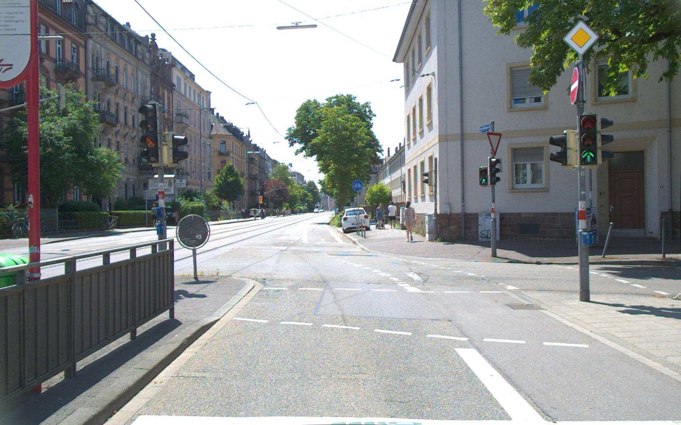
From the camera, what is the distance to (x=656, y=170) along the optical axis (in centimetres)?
2028

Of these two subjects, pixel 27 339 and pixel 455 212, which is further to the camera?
pixel 455 212

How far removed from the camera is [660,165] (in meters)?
20.1

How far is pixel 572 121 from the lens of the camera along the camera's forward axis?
2145 centimetres

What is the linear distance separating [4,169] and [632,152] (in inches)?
1454

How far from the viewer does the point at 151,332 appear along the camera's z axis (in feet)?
21.2

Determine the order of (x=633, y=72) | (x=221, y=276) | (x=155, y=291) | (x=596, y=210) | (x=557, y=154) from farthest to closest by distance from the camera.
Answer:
(x=633, y=72) > (x=596, y=210) > (x=221, y=276) > (x=557, y=154) > (x=155, y=291)

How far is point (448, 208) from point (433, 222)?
1041 mm

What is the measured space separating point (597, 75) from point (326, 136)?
108 ft

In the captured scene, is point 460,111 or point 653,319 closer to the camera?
point 653,319

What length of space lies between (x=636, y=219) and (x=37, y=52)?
2144 centimetres

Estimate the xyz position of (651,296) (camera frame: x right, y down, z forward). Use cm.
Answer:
(532, 146, 998)

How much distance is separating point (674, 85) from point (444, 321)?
54.2ft

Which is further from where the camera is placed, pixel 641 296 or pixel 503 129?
pixel 503 129

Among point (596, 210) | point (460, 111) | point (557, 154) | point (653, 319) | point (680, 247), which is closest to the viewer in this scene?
point (653, 319)

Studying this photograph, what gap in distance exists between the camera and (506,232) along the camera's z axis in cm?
2241

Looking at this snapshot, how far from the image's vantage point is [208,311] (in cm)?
838

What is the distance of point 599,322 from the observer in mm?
7962

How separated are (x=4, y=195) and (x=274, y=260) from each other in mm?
29175

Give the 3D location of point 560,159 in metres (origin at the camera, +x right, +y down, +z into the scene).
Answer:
(3.67, -0.81, 9.78)

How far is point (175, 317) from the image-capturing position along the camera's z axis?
7.54m

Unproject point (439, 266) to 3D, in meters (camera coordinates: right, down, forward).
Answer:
(2.49, 1.47, 15.24)

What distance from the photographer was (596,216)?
18990 millimetres
